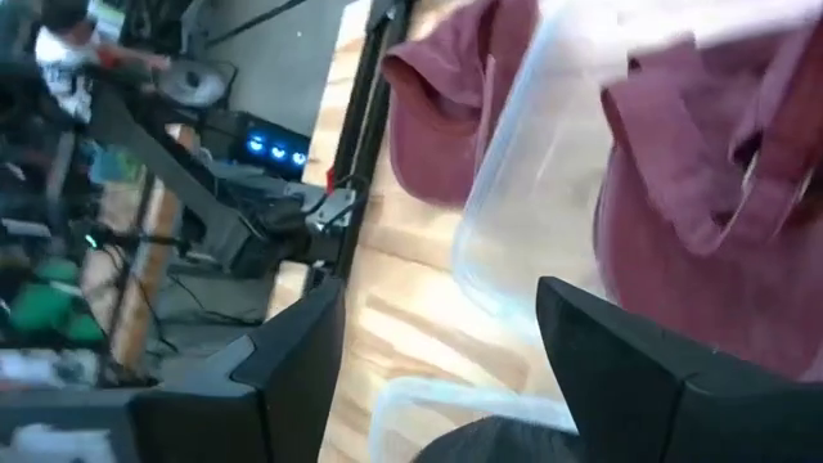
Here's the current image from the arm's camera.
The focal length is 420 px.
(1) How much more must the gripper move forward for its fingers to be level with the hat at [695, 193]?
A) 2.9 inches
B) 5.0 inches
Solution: B) 5.0 inches
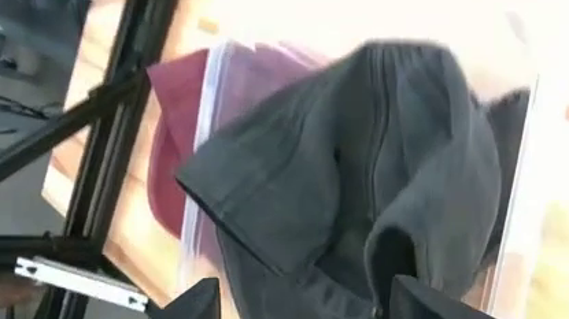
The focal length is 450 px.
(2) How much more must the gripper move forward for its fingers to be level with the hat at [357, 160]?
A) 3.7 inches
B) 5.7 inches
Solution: B) 5.7 inches
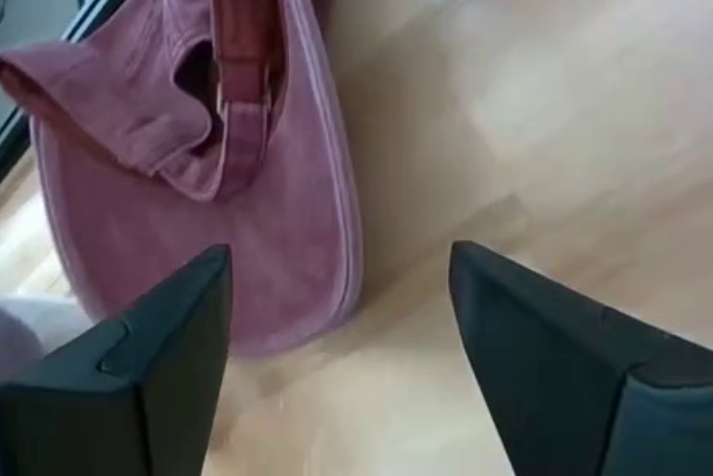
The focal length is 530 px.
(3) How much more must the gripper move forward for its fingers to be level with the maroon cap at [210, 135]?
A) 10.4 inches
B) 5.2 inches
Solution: B) 5.2 inches
